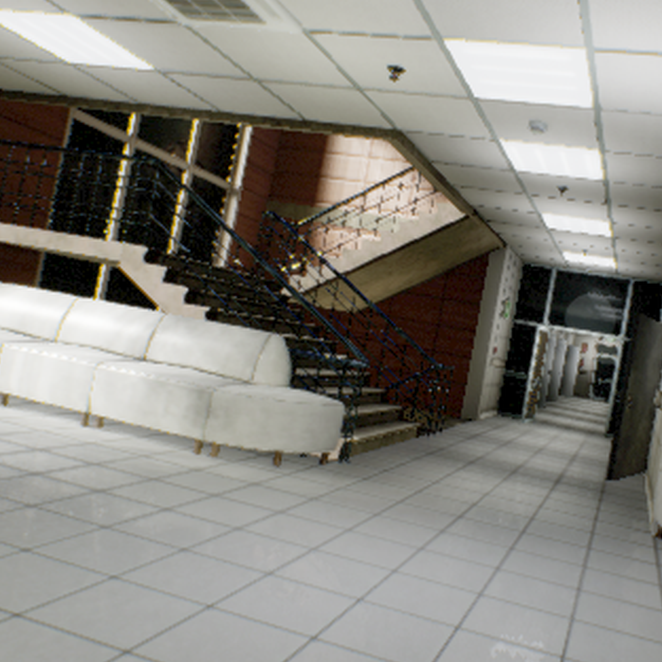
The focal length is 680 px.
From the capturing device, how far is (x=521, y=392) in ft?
45.0

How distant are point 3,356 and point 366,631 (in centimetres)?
515

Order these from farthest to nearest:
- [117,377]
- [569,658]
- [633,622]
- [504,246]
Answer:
[504,246]
[117,377]
[633,622]
[569,658]

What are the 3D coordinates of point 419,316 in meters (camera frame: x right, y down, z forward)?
(1.75, -0.28, 12.71)

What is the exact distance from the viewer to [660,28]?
3.53m

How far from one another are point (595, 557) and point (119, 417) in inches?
165

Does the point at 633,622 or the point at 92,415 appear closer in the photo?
the point at 633,622

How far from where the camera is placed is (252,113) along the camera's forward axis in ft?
23.9

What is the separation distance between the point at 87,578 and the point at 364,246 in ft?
24.9

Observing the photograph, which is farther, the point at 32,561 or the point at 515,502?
the point at 515,502

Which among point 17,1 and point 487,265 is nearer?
point 17,1

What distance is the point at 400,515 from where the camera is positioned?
5006mm

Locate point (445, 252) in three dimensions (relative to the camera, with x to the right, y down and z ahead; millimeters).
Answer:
(1974, -1315, 11199)

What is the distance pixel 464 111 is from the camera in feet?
18.6

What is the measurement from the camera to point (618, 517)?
5.88 metres

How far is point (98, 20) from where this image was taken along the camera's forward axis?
224 inches

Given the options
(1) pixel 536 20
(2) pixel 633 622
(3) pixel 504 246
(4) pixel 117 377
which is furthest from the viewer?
(3) pixel 504 246

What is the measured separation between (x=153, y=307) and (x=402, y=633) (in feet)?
32.0

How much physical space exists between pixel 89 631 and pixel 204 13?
391cm

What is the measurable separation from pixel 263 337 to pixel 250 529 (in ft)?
8.96

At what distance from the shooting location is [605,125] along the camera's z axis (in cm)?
518

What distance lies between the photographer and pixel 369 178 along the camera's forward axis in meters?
13.3

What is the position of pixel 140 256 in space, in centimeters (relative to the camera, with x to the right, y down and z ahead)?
(-194, -80, 784)
